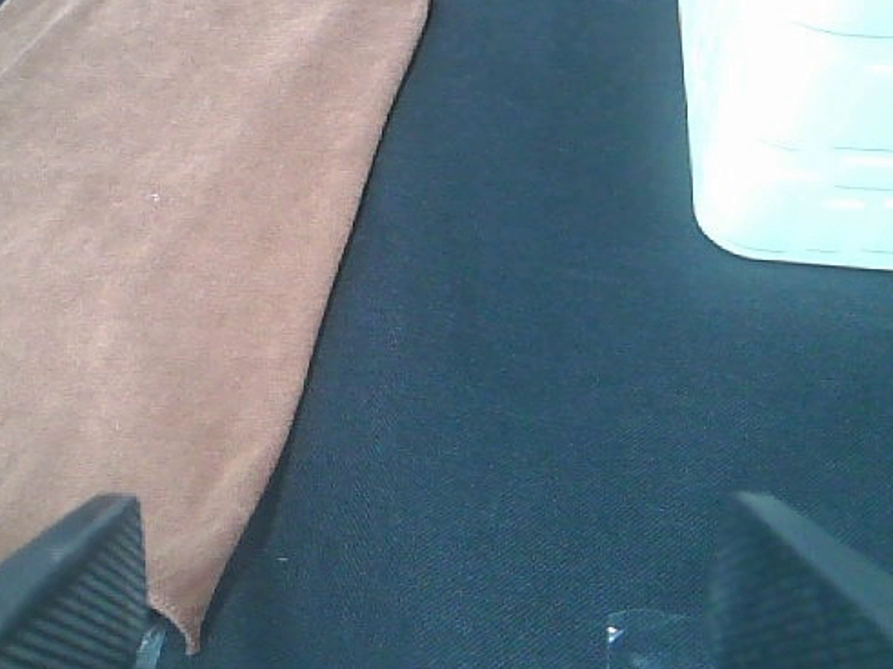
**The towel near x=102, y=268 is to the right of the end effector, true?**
nope

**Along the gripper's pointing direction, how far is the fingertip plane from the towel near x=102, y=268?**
~35.3 cm

